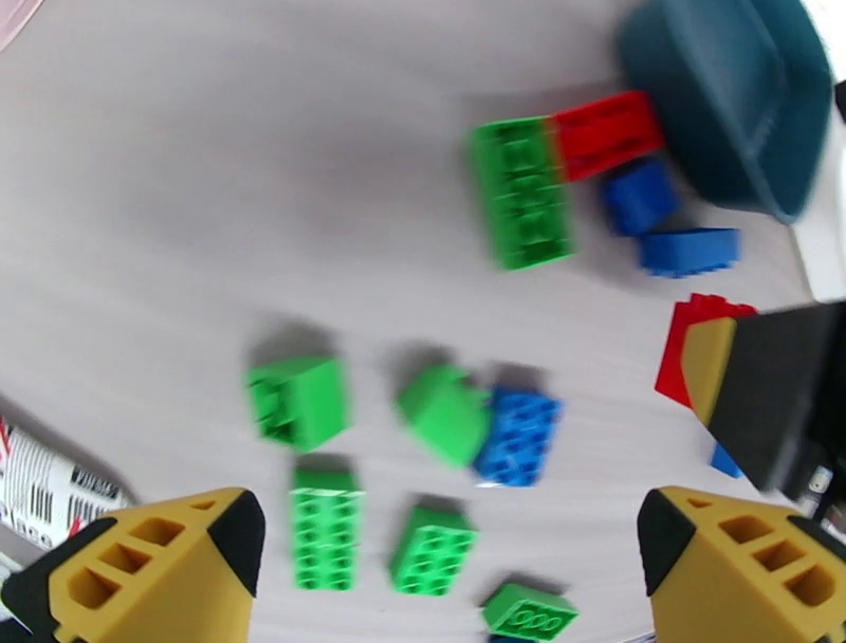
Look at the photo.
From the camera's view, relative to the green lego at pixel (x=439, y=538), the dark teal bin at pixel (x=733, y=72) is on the right.
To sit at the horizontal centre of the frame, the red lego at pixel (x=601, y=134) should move left.
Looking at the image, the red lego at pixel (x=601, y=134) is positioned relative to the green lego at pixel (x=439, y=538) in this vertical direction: up.
